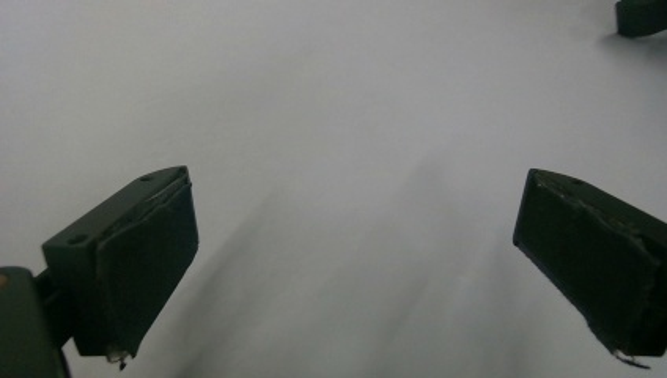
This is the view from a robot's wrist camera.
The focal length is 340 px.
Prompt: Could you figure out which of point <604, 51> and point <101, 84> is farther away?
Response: Point <604, 51>.

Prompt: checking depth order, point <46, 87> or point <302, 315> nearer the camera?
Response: Point <302, 315>.

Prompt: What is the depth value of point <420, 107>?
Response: Approx. 5.8 in.

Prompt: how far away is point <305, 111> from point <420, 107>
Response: Approx. 2.0 in.

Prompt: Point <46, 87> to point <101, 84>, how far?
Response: Approx. 0.8 in.

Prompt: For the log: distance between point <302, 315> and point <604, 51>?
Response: Approx. 7.5 in.

